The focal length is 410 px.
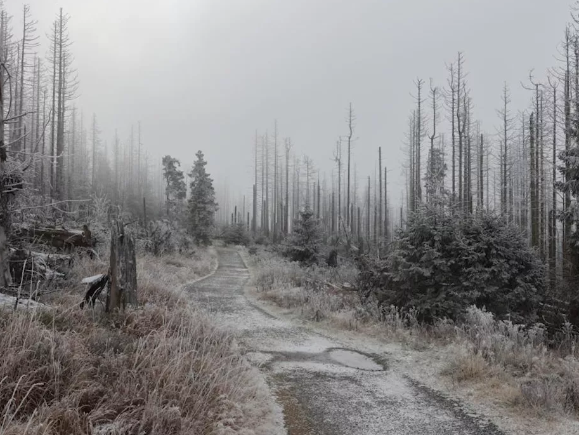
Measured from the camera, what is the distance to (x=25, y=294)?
564 centimetres

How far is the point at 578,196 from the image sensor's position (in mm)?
10924

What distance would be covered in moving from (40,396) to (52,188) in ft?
84.0

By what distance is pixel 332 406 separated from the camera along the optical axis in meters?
4.67

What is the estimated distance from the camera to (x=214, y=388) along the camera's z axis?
3901 mm

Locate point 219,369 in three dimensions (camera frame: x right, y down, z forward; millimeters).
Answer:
(-664, 1457, 3973)

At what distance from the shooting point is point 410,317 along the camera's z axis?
867 centimetres

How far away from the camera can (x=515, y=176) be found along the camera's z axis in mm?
40415

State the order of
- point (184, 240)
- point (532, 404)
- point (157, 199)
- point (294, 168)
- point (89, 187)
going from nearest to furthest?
point (532, 404)
point (184, 240)
point (89, 187)
point (294, 168)
point (157, 199)

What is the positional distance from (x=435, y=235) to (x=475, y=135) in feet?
122

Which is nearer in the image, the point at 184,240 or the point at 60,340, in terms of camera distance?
the point at 60,340

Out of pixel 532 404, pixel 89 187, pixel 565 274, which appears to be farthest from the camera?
pixel 89 187

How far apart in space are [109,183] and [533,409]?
69.1 meters

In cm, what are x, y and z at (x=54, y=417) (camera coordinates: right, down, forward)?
(-152, 130, 274)

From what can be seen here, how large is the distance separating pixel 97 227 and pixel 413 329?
10.6 m

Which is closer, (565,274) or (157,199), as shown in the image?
(565,274)

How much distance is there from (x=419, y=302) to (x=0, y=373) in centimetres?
813

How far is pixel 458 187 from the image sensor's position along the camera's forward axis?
3086cm

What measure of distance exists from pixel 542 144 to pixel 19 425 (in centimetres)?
2954

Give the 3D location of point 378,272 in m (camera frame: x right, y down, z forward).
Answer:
(2.41, 1.49, 10.97)

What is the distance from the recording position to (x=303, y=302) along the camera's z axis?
10.8m

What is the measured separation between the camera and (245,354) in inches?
246

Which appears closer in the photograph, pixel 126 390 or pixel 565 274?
pixel 126 390
